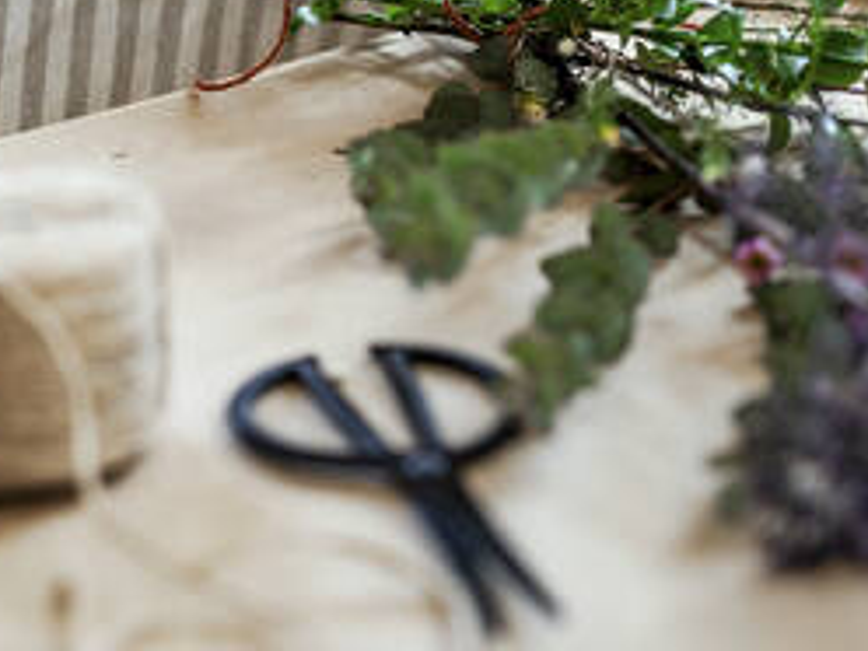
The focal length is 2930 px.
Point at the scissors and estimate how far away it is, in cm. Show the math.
Pixel: (404, 467)
Edge pixels: (278, 365), (554, 600)
Size in the image = sqrt((554 - 278)**2 + (600 - 365)**2) = 362 px
True size ~ 12.1 cm
Distance from the camera = focal length * true size / size in the image = 2930 * 12.1 / 362 = 97.9 cm
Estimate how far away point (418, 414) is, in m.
1.019
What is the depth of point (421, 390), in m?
1.043
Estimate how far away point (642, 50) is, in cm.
128.7
